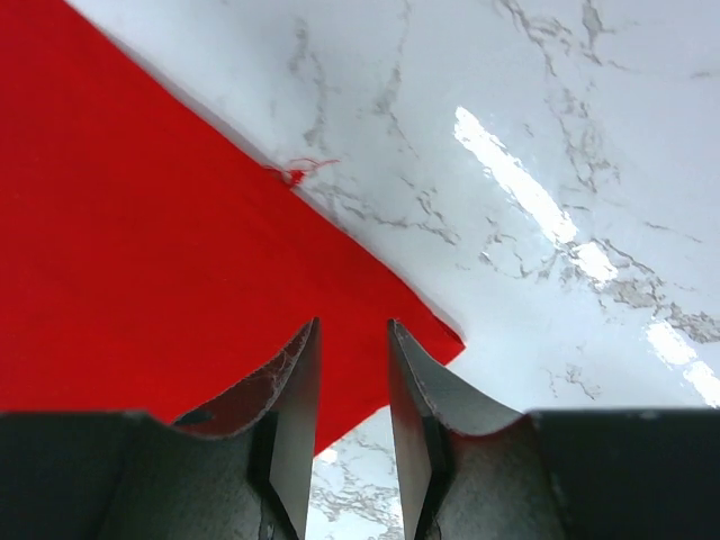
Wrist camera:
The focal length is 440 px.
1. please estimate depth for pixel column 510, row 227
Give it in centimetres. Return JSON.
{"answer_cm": 16.2}
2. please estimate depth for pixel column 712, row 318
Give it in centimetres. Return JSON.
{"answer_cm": 16.6}
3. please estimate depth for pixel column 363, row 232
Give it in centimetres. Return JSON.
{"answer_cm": 16.8}
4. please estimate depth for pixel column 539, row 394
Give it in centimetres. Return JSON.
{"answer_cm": 18.5}
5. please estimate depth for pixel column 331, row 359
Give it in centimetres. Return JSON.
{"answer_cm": 18.9}
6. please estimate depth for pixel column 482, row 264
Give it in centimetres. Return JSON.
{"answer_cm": 16.8}
